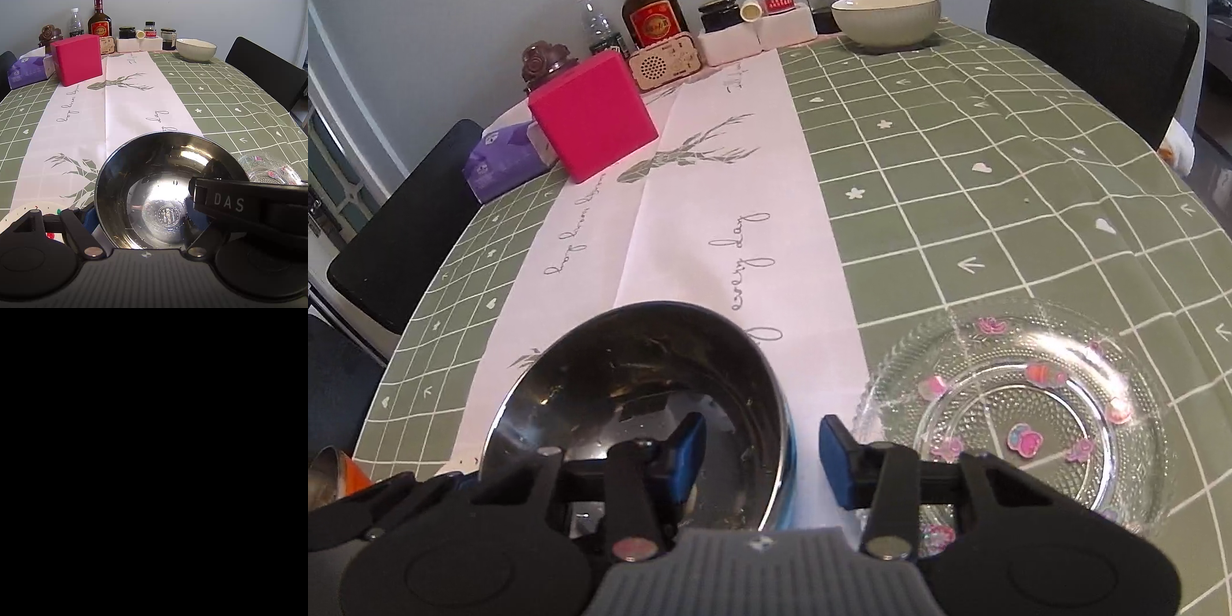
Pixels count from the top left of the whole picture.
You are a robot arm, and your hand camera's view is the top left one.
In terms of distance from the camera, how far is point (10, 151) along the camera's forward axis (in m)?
0.232

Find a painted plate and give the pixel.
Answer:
(10, 223)

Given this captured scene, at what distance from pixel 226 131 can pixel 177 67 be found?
30.7cm

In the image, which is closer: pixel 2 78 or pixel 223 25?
pixel 2 78

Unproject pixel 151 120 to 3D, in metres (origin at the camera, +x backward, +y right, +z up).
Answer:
(-0.293, -0.004, 0.057)

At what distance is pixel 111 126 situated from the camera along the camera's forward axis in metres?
0.277

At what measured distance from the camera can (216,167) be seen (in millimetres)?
157

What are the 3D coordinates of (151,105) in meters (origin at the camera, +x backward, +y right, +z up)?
(-0.325, -0.005, 0.090)

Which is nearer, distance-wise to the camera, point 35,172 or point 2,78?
point 35,172

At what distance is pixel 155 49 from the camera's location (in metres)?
0.622

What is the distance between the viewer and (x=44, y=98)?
35.1 centimetres

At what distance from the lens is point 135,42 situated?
0.589m

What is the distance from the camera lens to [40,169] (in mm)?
211

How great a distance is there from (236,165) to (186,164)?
1.91 inches

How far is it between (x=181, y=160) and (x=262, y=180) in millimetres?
140

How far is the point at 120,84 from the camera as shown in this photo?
38.6 cm

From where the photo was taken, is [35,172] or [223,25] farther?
[223,25]

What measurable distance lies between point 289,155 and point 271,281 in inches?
11.97
